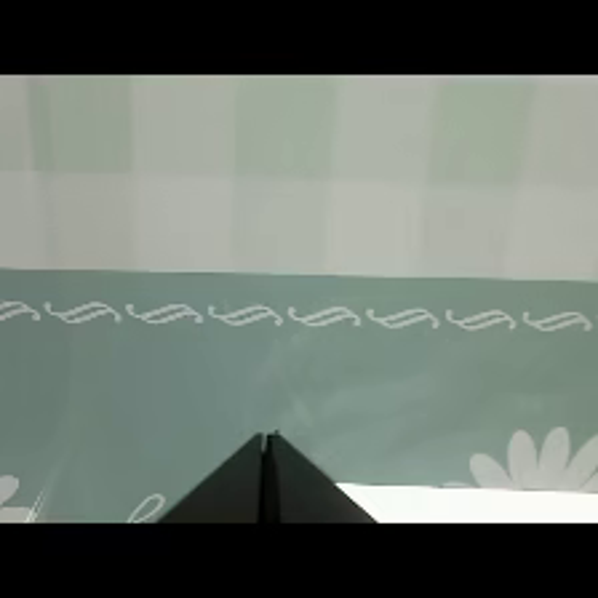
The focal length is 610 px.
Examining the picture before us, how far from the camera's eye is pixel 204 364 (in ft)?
0.987

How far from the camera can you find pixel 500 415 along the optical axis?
321mm

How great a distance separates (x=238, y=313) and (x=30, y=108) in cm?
12.5

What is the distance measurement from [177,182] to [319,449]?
15.4 centimetres

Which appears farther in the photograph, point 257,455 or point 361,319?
point 361,319

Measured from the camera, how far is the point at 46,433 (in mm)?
308

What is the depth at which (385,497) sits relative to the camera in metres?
0.335

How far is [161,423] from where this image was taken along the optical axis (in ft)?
1.018

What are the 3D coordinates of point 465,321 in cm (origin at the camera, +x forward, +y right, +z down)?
(30.3, 10.2, -0.5)

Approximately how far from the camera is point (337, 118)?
261 millimetres

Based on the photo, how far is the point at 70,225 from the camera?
271mm

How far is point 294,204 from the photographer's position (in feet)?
0.900

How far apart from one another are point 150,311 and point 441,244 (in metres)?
0.140

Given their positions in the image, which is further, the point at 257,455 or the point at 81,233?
the point at 81,233

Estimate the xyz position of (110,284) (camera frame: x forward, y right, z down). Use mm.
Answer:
(283, -69, -22)

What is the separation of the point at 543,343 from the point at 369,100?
150 millimetres

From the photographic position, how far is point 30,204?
0.267 meters

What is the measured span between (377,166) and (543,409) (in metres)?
0.158

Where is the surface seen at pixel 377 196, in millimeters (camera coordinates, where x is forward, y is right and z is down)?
(276, 53, -61)

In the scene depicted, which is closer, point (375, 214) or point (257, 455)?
point (257, 455)

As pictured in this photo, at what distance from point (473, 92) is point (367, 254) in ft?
0.268
